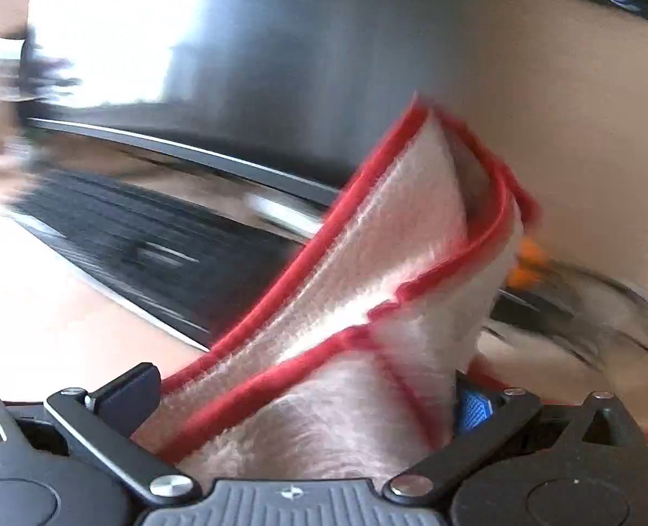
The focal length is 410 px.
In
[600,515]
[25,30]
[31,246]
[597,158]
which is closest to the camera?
[600,515]

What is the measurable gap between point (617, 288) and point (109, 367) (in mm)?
446

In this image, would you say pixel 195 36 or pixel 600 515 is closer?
pixel 600 515

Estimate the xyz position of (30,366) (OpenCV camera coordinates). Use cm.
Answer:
(-23.3, 8.2, 25.3)

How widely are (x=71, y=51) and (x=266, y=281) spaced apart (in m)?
0.511

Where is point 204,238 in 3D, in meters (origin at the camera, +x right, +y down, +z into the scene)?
(-0.109, -0.023, 0.361)

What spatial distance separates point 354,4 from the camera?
264 millimetres

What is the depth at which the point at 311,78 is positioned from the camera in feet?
1.030

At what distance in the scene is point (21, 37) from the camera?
53.3cm

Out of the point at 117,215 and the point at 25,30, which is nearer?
the point at 117,215

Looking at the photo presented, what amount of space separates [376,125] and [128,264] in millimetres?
247

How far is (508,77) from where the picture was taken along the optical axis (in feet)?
1.019

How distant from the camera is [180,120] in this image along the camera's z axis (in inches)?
16.61

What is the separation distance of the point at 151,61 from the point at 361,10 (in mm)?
282

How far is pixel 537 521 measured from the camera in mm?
44

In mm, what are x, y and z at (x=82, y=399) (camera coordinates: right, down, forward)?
(-59, 34, 83)

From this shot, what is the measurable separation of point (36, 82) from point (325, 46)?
587mm

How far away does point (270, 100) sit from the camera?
0.348 metres

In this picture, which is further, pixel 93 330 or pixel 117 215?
pixel 117 215

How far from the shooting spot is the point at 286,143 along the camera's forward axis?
35.5 centimetres

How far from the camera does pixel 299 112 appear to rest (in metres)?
0.334

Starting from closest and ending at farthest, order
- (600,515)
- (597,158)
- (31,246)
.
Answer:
(600,515) → (597,158) → (31,246)

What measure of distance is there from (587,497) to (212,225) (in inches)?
14.51
